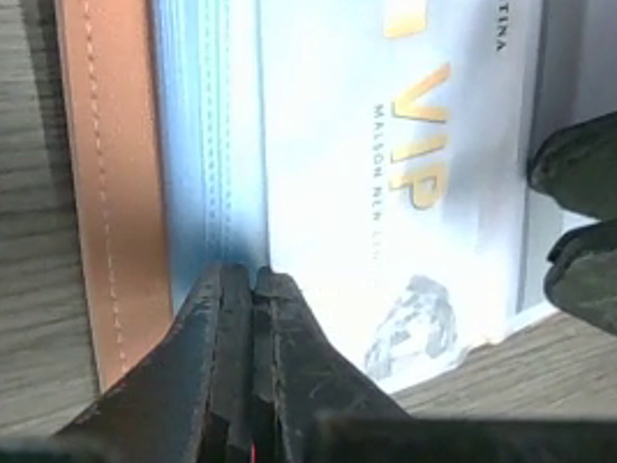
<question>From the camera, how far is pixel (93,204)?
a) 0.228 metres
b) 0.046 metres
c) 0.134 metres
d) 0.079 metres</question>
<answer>c) 0.134 metres</answer>
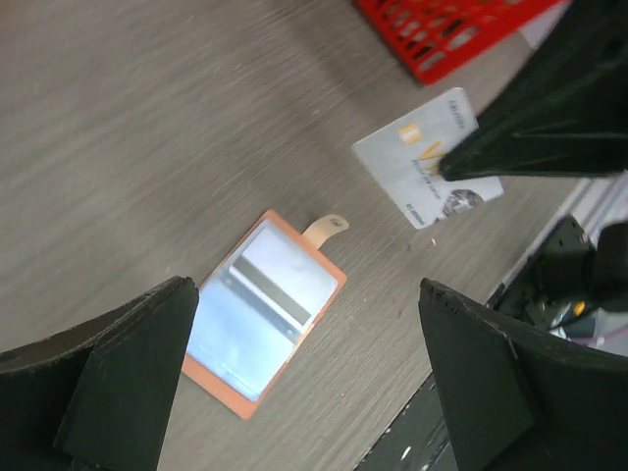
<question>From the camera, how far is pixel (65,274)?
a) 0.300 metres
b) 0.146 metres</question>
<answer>a) 0.300 metres</answer>
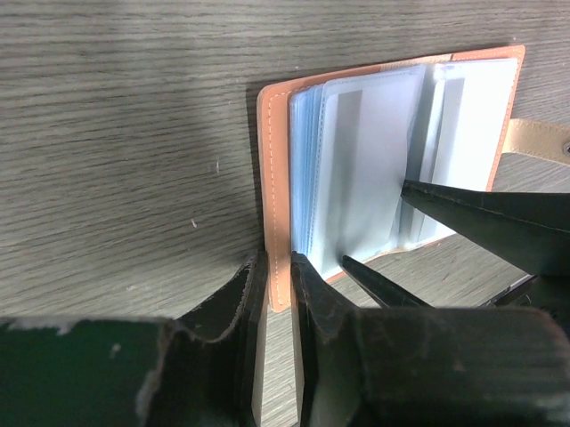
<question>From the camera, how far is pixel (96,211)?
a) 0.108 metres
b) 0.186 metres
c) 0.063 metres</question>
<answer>a) 0.108 metres</answer>
